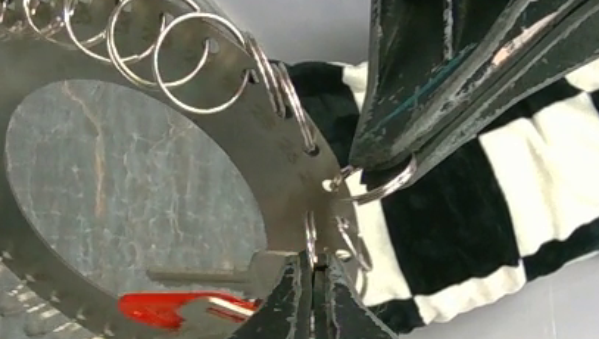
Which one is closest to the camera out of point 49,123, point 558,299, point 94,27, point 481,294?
point 94,27

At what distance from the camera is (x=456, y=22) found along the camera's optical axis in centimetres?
17.4

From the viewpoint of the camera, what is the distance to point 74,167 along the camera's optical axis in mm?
514

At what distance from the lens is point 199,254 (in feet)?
2.03

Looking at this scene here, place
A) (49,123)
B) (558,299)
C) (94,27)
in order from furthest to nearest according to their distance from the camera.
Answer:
(558,299)
(49,123)
(94,27)

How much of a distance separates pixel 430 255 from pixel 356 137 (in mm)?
552

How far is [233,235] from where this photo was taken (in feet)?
2.20

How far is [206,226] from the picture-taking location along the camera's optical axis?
636mm

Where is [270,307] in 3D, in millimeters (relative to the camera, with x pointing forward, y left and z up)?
(107, 5, -23)

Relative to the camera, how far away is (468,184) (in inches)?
26.40

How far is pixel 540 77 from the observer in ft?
0.55

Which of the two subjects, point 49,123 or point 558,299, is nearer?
point 49,123

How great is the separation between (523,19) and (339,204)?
0.215ft

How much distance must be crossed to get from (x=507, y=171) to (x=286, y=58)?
35.0cm

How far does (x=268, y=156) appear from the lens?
0.521 ft

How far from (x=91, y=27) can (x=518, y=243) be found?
63.0 cm

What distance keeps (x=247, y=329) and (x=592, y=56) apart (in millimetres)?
128

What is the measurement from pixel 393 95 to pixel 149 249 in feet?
1.42

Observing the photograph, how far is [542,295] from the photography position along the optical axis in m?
0.86

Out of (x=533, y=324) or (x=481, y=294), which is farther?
(x=533, y=324)

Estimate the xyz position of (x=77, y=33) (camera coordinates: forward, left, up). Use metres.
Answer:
(0.154, 0.053, 0.032)

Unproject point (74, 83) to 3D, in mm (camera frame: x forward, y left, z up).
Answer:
(535, 186, 71)
